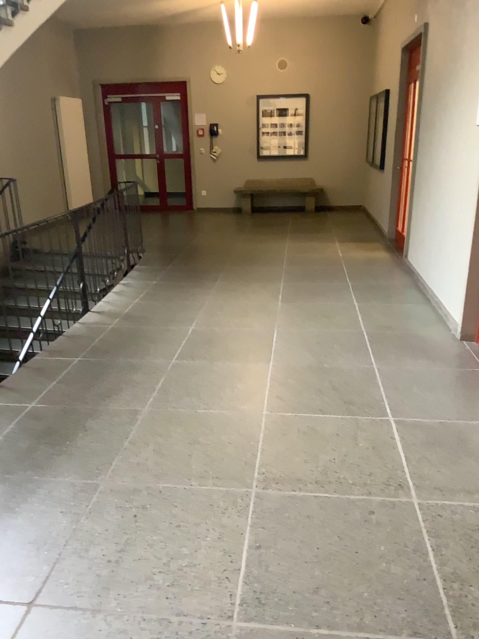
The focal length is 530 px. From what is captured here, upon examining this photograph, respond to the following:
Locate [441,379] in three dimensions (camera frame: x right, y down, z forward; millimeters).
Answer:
(1278, 421, 3328)

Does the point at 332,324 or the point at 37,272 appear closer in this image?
the point at 37,272

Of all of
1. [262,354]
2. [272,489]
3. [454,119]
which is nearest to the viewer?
[272,489]

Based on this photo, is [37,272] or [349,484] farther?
[37,272]

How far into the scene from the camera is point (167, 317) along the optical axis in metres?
4.48

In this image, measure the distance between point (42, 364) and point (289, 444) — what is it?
1.91m

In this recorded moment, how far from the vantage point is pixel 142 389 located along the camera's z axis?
3289 mm

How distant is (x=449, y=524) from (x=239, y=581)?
34.3 inches

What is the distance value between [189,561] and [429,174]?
13.8 feet

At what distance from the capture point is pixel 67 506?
225 cm

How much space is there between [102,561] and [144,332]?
7.75 ft

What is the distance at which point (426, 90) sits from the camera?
4957 mm

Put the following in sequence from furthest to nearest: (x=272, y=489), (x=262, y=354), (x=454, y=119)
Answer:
(x=454, y=119)
(x=262, y=354)
(x=272, y=489)

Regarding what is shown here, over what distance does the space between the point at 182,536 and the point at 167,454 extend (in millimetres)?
588

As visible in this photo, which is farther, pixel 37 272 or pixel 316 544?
pixel 37 272

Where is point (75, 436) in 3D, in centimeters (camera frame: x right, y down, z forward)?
(-86, 65, 278)

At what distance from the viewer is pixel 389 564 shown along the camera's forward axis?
1913mm

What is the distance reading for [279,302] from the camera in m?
4.79

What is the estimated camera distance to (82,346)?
3928 mm

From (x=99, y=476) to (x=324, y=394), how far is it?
1.39 meters

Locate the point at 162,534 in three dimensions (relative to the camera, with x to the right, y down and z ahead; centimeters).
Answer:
(-30, 87, 209)

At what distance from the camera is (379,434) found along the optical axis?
2734 millimetres

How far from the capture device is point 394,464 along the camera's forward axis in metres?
2.48
